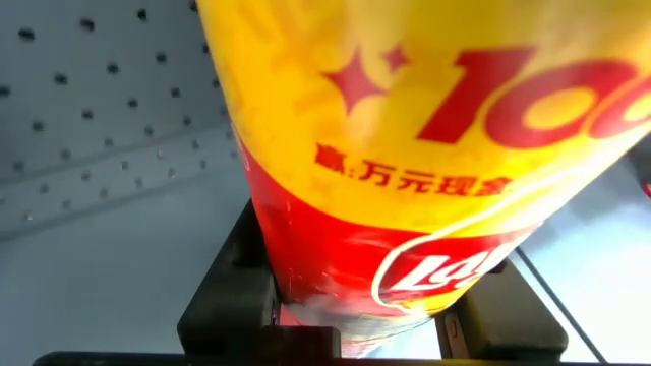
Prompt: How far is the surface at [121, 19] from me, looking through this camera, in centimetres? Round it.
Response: About 14 cm from the camera.

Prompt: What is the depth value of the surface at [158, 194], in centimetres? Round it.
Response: I'd say 23 cm.

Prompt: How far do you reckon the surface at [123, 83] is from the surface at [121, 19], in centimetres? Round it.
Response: 3 cm

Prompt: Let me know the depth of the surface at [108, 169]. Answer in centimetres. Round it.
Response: Roughly 20 cm from the viewpoint.

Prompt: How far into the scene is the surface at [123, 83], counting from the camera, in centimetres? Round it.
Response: It's about 16 cm away.

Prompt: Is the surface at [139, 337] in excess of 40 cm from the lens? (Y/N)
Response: N

